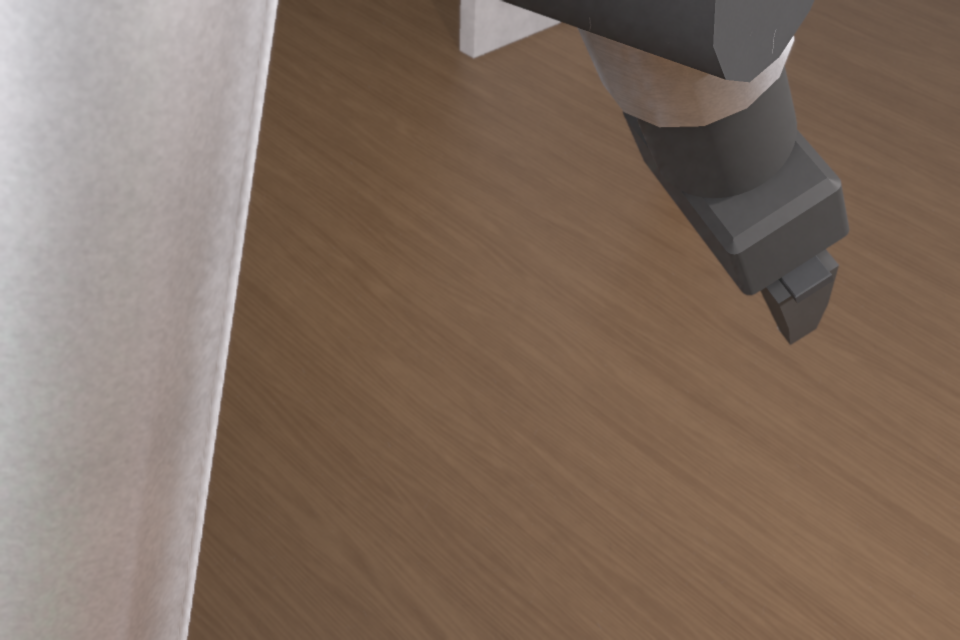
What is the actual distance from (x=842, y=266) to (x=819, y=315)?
5.585 feet

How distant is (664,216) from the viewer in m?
2.231

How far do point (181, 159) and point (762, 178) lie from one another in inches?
11.48

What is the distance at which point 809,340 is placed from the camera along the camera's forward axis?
197.3cm

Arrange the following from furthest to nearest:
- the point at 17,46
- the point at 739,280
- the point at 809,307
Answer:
1. the point at 809,307
2. the point at 739,280
3. the point at 17,46

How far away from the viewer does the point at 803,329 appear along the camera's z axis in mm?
515

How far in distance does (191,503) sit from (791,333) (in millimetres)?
363

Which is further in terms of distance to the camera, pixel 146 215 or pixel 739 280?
pixel 739 280

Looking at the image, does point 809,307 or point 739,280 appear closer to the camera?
point 739,280

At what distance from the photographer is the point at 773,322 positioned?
200.5cm

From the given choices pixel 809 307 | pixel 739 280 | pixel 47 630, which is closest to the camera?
pixel 47 630

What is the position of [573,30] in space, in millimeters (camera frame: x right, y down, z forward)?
(216, -668, 2795)

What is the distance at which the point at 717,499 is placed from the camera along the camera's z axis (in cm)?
170.2

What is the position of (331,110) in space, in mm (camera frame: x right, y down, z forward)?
(-305, -430, 2487)

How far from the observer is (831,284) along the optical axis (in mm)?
464

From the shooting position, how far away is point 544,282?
2.070 meters

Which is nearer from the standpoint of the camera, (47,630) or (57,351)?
(57,351)

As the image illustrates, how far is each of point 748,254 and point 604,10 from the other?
0.138 m

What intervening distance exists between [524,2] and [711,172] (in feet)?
0.340

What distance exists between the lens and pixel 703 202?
0.422 m

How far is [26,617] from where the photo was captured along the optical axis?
17.2cm

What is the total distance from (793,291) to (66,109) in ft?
1.121

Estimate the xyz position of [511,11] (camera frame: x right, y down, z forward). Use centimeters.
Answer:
(7.0, -68.3, 268.0)
